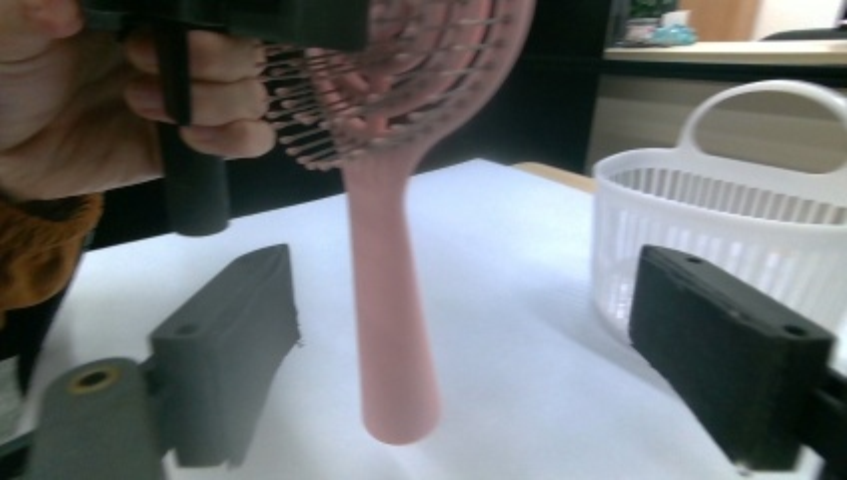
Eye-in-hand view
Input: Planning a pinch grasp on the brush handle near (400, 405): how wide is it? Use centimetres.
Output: Somewhere near 2cm.
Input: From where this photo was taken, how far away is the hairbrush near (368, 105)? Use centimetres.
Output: Approximately 11cm.
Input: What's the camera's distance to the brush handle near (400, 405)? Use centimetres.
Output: About 14cm.
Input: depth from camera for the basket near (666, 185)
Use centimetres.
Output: Roughly 30cm from the viewpoint.
